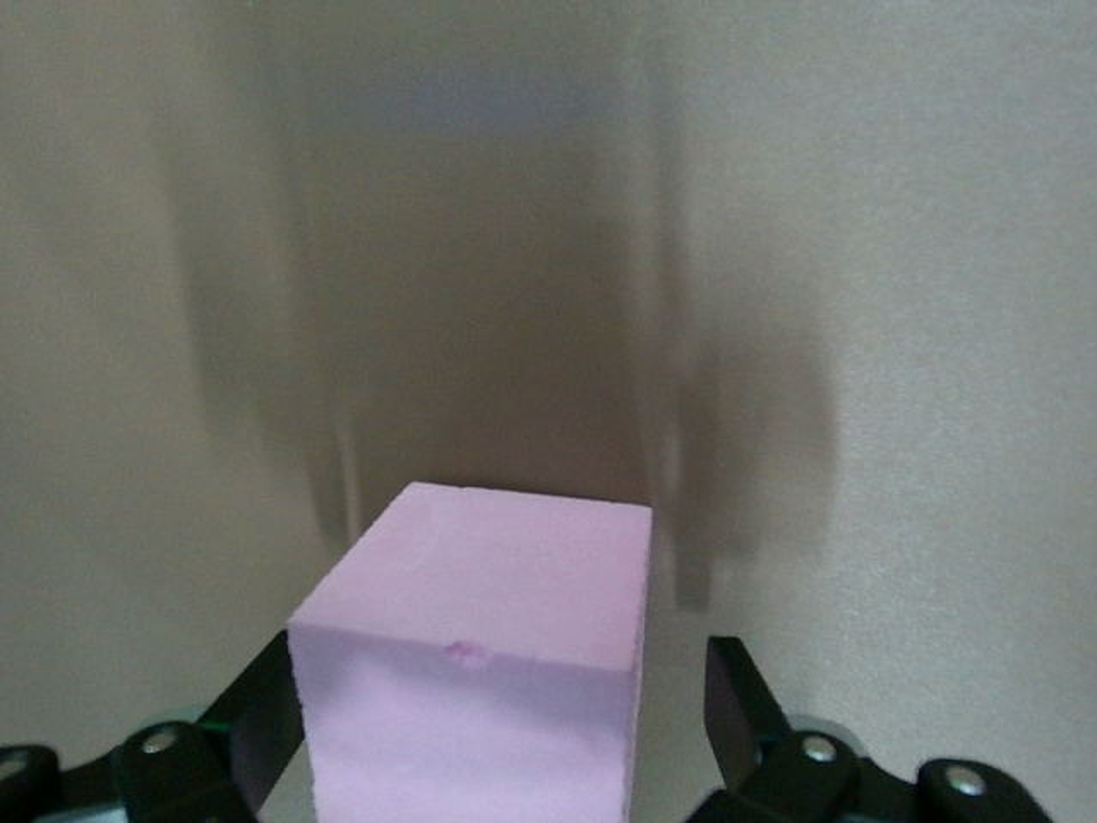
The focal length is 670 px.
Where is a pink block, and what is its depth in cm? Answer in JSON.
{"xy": [467, 650], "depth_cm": 10.9}
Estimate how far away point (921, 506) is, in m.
0.143
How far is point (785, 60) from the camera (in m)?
0.123
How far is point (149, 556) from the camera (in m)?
0.203
